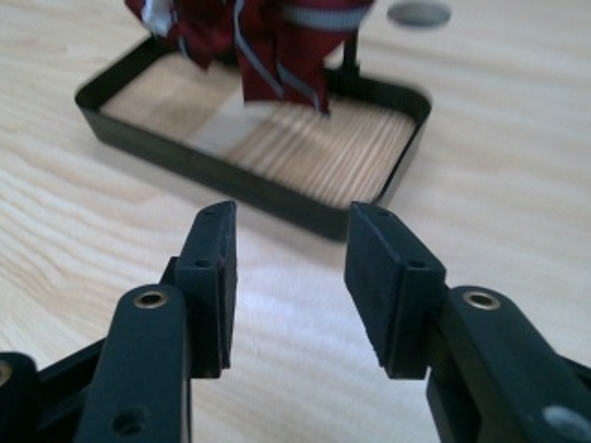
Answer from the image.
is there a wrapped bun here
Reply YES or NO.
NO
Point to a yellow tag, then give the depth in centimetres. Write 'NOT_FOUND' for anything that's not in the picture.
NOT_FOUND
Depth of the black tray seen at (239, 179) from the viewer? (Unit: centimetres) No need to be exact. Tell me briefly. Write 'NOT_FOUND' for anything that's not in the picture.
Maybe 20 centimetres.
